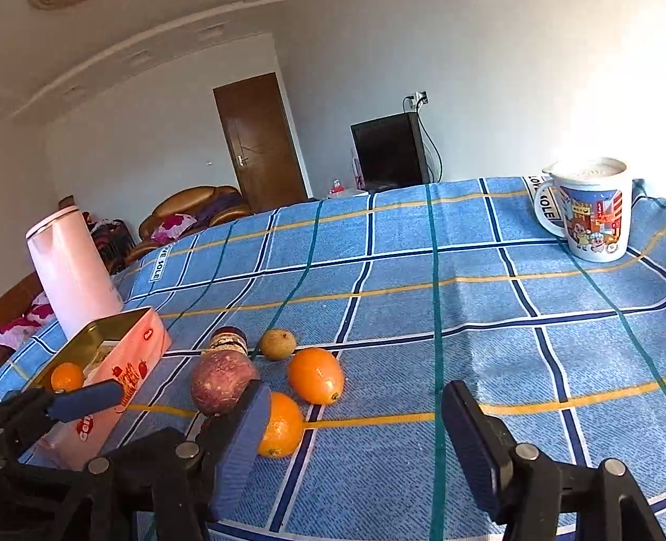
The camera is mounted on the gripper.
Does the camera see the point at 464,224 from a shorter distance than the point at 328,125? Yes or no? Yes.
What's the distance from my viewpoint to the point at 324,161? The camera is 356.7 centimetres from the point at 324,161.
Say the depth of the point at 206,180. It's about 406.1 centimetres away.
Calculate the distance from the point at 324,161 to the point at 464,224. roughly 342.3 centimetres
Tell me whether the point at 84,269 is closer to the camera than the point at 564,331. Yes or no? No.
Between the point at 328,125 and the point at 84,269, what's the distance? Just about 300.5 centimetres.
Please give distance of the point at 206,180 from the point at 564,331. Close to 449.2 centimetres.
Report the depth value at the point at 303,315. Approximately 31.1 centimetres.
